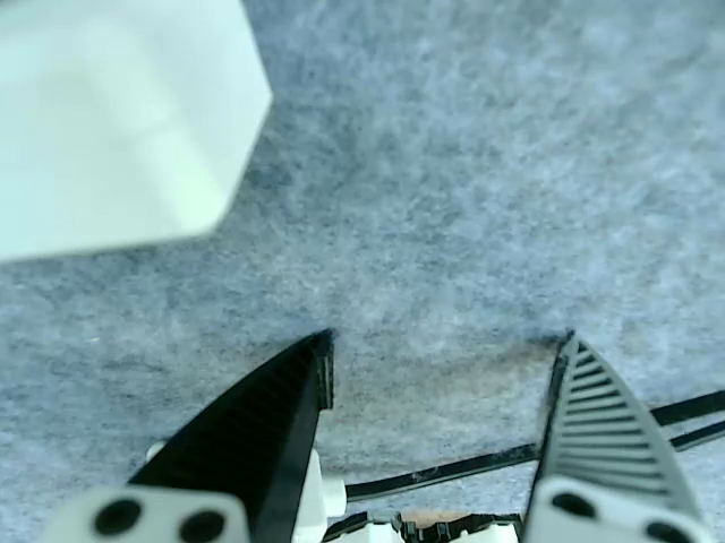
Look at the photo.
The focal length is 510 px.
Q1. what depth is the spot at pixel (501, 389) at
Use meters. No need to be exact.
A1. Roughly 0.14 meters.

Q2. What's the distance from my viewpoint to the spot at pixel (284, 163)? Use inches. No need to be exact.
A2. 3 inches.

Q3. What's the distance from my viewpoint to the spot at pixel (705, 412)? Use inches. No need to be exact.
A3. Estimated at 6 inches.

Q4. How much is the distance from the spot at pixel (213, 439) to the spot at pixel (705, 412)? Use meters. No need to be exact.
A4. My estimate is 0.14 meters.

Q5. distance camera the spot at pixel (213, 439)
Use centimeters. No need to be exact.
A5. I'd say 9 centimeters.

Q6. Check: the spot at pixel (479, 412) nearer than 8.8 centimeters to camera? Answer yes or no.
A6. no

